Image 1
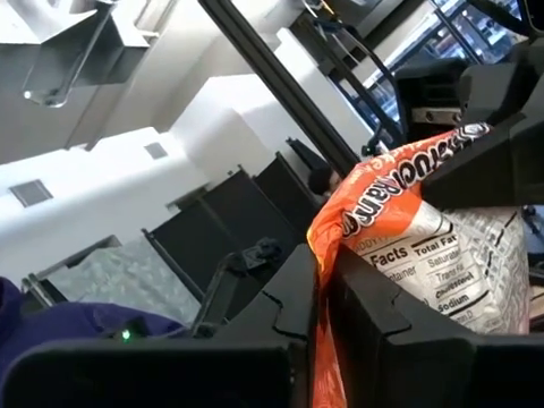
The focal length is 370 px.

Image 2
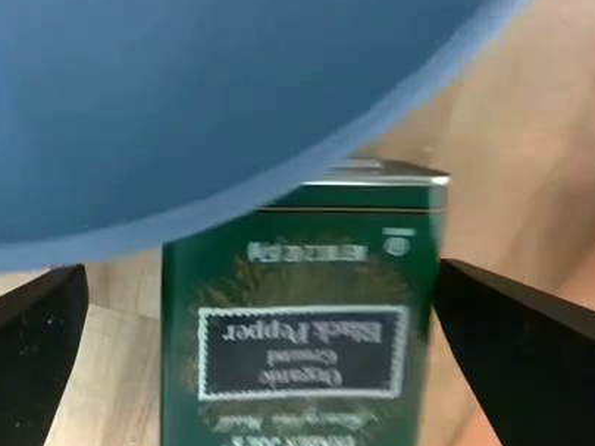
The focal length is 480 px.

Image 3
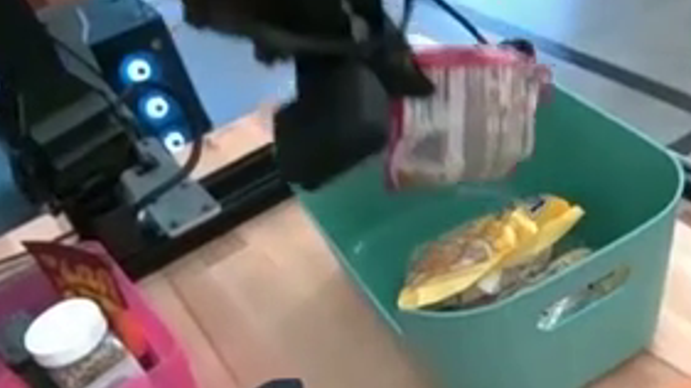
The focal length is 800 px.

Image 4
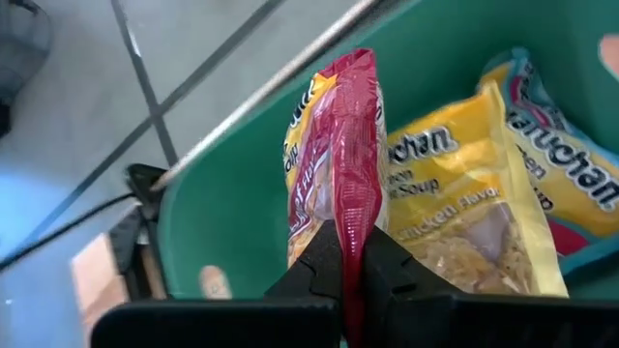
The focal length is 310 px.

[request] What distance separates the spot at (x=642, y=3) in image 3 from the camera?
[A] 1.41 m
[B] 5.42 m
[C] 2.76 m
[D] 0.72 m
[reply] C
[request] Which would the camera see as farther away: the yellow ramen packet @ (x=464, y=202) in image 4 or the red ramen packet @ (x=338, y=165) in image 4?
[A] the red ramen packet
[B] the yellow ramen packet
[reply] B
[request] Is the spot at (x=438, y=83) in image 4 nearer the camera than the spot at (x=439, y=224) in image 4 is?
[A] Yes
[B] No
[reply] B
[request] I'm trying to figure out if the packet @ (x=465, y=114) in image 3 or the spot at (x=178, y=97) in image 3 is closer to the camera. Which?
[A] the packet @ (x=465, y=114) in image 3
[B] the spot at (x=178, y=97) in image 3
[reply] A
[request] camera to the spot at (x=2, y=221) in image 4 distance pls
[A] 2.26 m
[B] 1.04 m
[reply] A
